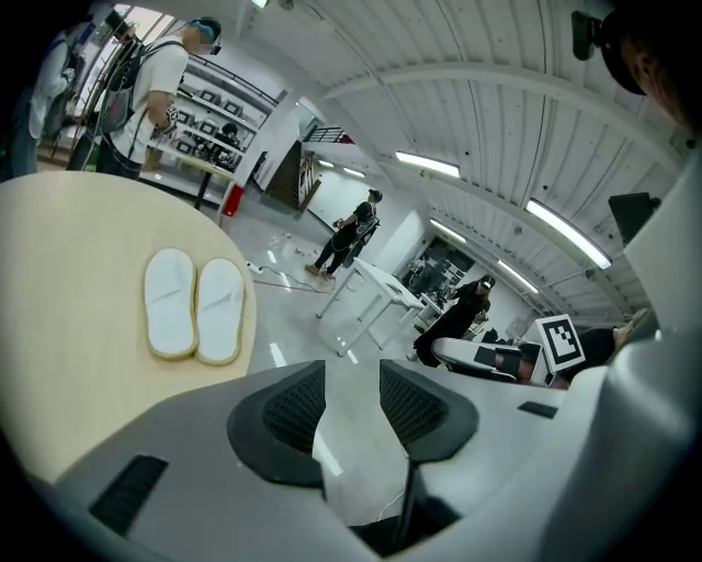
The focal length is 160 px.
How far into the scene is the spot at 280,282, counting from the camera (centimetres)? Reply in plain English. Relative to the camera, the spot at 280,282 sits at a depth of 190.2 centimetres.
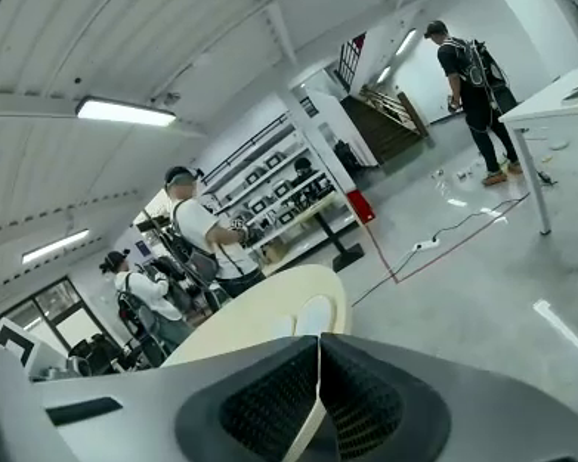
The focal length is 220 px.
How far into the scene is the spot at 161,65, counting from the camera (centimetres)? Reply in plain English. Relative to the camera, the spot at 161,65 sits at a depth of 196.5 centimetres.
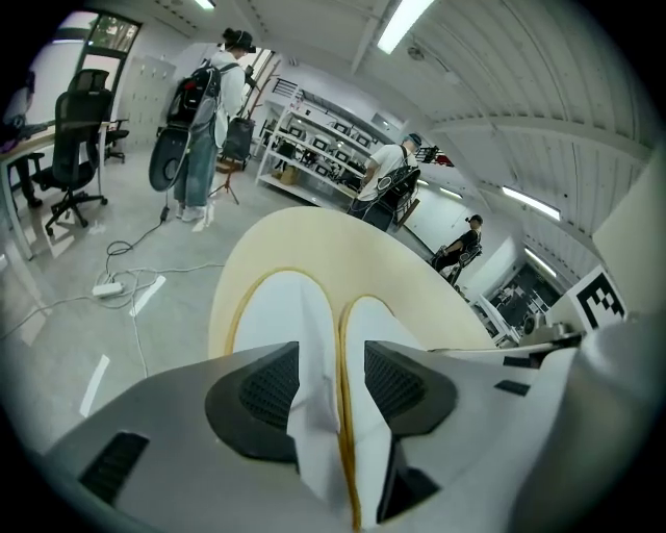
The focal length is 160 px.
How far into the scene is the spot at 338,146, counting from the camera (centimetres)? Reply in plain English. Relative to the camera, the spot at 338,146 sits at a depth of 257.1 centimetres.
